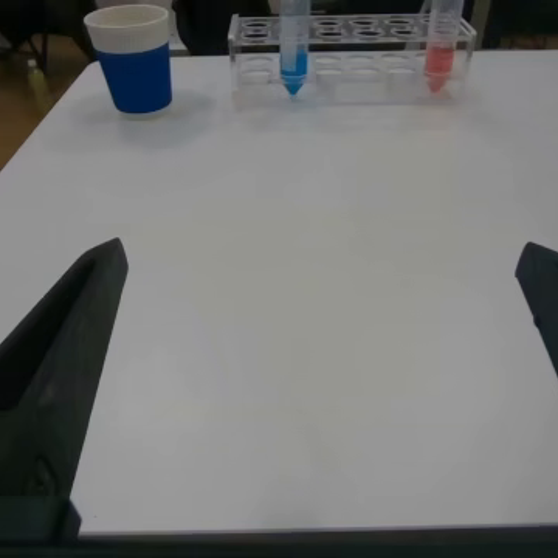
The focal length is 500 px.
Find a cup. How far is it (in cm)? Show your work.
Pixel: (127, 28)
Edges: (99, 61), (167, 59)
Size in the image = sqrt((167 - 99)^2 + (61 - 59)^2) = 68 px
Real size ≈ 6.3 cm
Depth = focal length * real size / size in the image = 500 * 6.3 / 68 = 46.3 cm
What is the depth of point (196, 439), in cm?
24.3
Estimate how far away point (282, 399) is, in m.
0.260
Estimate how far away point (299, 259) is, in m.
0.340
